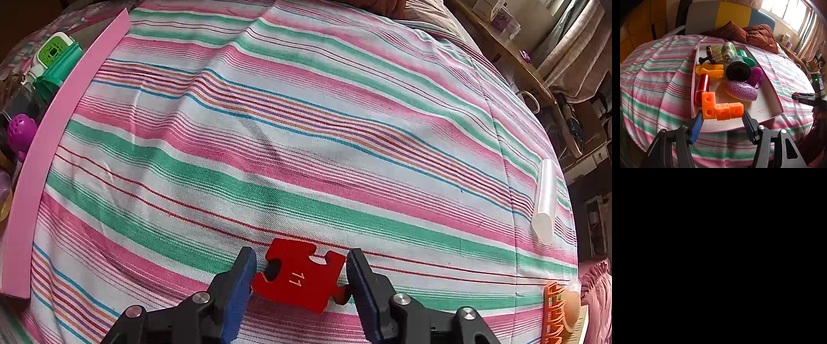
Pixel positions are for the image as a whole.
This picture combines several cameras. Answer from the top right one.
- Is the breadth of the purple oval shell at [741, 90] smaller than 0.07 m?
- yep
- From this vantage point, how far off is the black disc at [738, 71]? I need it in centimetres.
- It's 17.5 cm away.
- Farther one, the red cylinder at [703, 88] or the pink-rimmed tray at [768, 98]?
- Probably the pink-rimmed tray.
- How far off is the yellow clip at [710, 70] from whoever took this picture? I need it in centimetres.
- Estimated at 17.3 cm.
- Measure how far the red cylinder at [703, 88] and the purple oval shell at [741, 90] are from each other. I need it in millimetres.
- ~74 mm
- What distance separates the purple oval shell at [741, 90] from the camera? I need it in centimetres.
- Approximately 15.3 cm.
